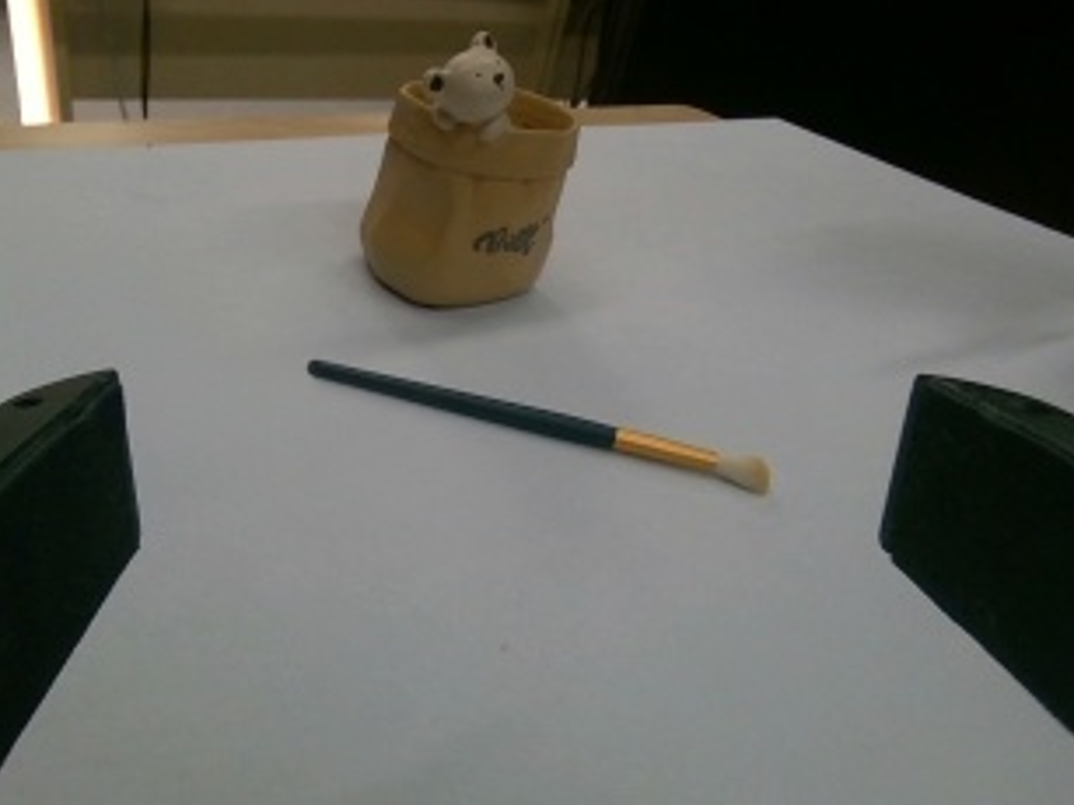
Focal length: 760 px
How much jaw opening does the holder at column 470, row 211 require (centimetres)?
The holder at column 470, row 211: about 7.3 cm.
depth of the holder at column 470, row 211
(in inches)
About 11.7 in from the camera.
